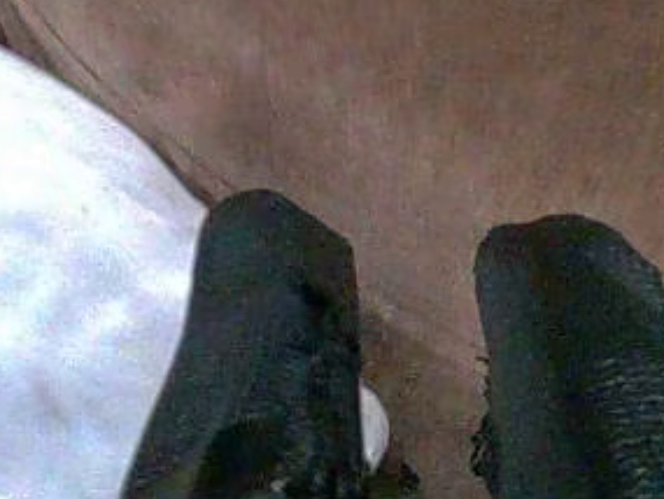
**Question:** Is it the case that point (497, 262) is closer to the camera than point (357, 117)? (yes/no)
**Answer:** yes

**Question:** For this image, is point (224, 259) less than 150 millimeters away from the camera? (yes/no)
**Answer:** yes

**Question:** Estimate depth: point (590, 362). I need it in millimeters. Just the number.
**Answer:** 70

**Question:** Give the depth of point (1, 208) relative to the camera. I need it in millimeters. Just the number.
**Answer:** 207

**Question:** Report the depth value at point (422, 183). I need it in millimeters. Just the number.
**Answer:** 215

